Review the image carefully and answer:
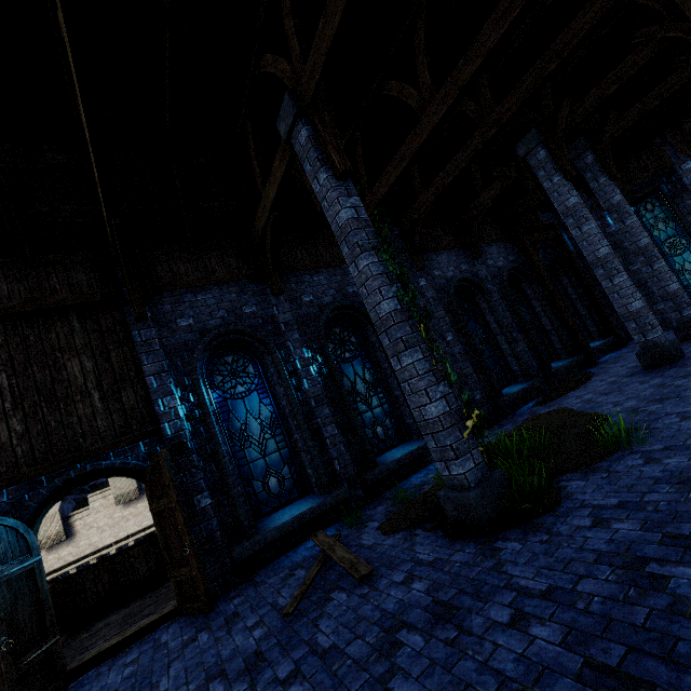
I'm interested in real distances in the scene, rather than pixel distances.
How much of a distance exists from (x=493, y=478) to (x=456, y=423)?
0.84 meters

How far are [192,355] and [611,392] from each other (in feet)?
31.9

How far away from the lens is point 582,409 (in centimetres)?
790

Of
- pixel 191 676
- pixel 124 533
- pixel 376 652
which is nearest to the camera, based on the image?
pixel 376 652

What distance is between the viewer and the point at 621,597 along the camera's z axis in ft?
8.32

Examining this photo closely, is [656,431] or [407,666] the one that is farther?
[656,431]

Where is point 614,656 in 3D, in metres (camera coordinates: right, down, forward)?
(1.66, 1.92, 2.13)

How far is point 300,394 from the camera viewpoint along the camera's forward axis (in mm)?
7984

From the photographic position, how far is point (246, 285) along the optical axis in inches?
329

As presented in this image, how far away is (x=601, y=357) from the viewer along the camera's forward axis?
1429 centimetres

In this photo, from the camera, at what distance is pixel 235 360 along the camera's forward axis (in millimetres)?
8016

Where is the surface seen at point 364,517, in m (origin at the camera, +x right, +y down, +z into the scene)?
(0.38, 3.42, 6.86)

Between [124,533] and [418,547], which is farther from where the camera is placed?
[124,533]

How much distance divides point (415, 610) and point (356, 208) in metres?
5.16

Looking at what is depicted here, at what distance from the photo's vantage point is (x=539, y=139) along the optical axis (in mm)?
9727

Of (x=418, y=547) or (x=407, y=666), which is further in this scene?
(x=418, y=547)

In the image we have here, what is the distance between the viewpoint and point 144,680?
13.9 feet

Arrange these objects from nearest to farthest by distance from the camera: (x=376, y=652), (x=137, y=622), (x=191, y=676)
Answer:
(x=376, y=652) → (x=191, y=676) → (x=137, y=622)

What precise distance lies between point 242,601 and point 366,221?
6.19 metres

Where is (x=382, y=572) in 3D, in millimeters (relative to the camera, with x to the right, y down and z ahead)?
(473, 2883, 4383)

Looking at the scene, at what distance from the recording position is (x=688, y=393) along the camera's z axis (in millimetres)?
6074

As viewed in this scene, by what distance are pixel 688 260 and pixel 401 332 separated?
53.0ft

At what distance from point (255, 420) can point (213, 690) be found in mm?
4660
